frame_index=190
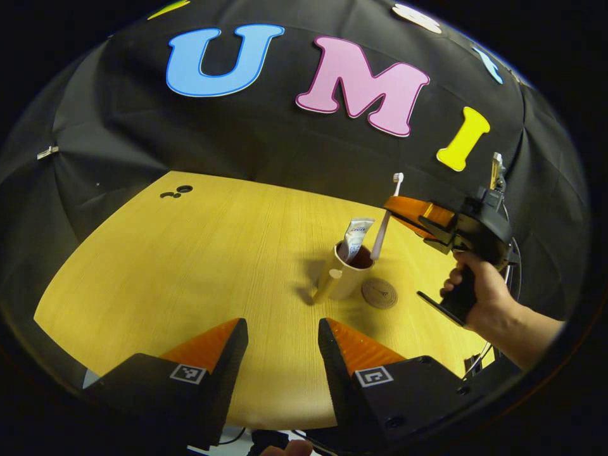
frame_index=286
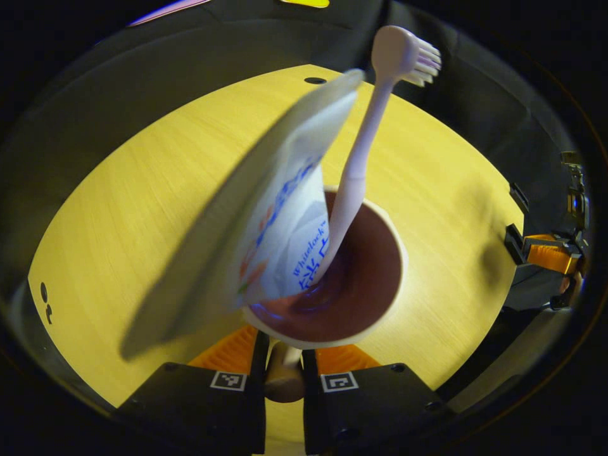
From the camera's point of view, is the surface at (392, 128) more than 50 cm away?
No.
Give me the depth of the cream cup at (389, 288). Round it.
Somewhere near 9 cm.
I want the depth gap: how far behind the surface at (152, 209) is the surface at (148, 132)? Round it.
Around 6 cm, I think.
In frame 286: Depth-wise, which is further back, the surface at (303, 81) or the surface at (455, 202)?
Farther: the surface at (303, 81)
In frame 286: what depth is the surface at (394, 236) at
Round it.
Looks like 9 cm.
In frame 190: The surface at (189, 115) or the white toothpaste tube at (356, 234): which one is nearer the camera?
The white toothpaste tube at (356, 234) is nearer the lens.
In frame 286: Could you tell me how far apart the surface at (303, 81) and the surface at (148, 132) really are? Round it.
About 38 cm.
